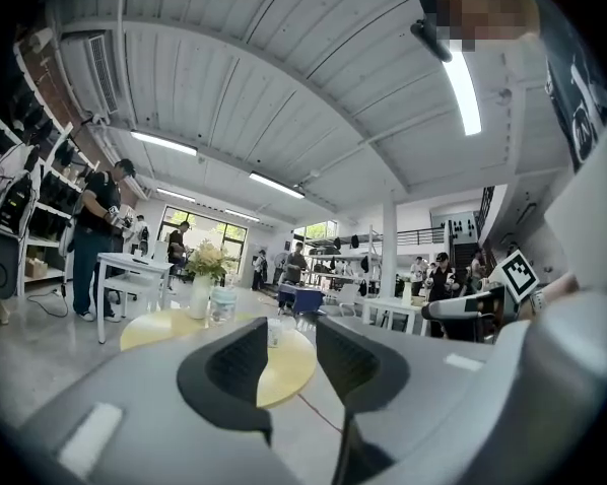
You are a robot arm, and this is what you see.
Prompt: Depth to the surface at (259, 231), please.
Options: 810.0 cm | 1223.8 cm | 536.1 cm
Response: 536.1 cm

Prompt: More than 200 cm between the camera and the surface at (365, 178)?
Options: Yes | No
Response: Yes

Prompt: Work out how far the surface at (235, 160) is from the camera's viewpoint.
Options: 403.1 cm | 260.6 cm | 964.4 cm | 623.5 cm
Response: 260.6 cm

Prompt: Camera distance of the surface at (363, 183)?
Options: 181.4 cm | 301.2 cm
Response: 301.2 cm

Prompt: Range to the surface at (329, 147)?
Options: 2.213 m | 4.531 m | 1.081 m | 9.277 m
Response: 2.213 m

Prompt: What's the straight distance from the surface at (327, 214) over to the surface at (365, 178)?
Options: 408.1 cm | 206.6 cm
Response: 206.6 cm

